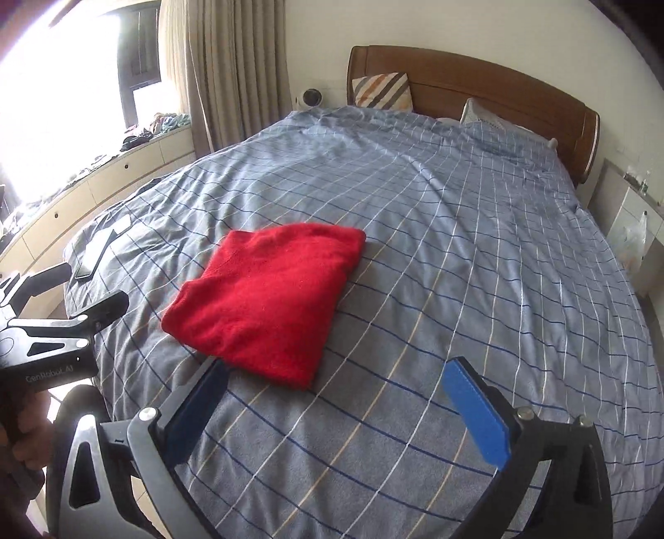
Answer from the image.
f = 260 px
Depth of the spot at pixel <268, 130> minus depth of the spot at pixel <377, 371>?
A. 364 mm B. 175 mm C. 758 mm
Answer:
C
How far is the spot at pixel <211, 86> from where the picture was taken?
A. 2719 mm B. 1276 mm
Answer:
B
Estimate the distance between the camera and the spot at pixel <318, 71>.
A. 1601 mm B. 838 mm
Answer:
A
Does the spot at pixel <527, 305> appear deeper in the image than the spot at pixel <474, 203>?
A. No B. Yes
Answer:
A
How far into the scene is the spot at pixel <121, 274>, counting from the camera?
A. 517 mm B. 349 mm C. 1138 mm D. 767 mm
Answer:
B
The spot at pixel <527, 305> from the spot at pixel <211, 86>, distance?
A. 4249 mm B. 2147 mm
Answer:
B
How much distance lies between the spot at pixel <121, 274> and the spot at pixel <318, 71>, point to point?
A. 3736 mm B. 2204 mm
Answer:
B
